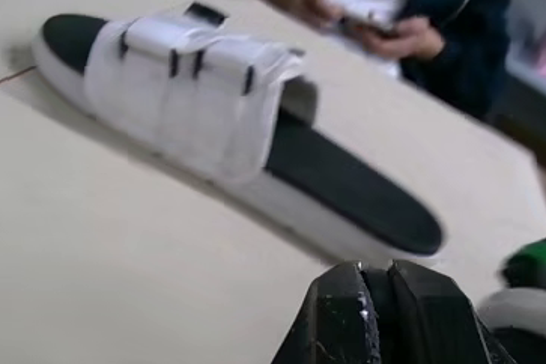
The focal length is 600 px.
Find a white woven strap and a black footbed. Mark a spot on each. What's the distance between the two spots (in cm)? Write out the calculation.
White woven strap: pixel (194, 91), depth ≈ 31.0 cm
Black footbed: pixel (306, 160), depth ≈ 35.3 cm
Gap across the image ≈ 6.5 cm
Depth gap = 35.3 - 31.0 = 4.3 cm
Straight-line distance = sqrt(gap across the image^2 + depth gap^2) = sqrt(6.5^2 + 4.3^2) = 7.8 cm
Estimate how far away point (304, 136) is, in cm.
37.9
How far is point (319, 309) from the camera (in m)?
0.073
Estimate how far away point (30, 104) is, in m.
0.320
